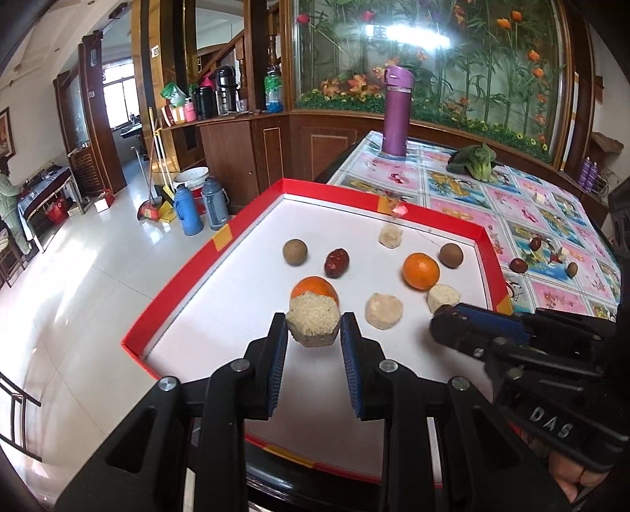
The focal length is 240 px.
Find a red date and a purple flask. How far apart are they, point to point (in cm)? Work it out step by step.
Red date: at (337, 263), depth: about 20.1 cm
Purple flask: at (397, 110), depth: about 45.7 cm
Offset in the image plane: about 38.7 cm
Depth offset = 45.7 - 20.1 = 25.6 cm
Straight-line distance = sqrt(offset in the image plane^2 + depth offset^2) = sqrt(38.7^2 + 25.6^2) = 46.4 cm
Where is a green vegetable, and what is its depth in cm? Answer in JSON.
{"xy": [477, 162], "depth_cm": 41.5}
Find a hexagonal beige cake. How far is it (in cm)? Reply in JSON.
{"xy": [313, 320], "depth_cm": 11.4}
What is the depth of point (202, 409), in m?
0.063
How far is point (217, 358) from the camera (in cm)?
15.1
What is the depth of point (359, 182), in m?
0.373
